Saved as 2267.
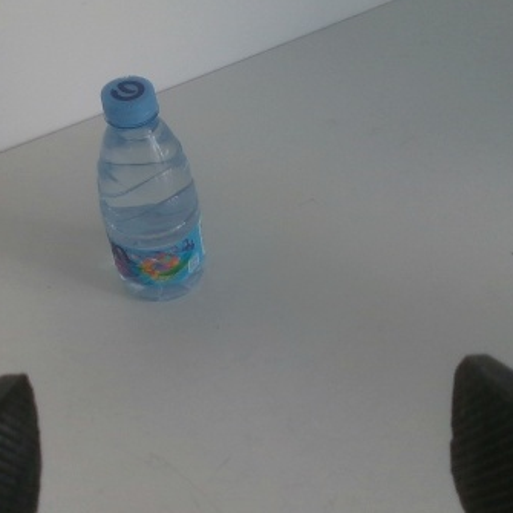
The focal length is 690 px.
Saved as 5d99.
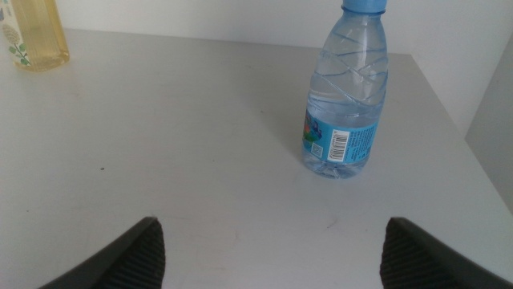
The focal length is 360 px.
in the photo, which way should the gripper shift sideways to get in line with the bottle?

right

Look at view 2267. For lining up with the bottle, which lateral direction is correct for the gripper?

left

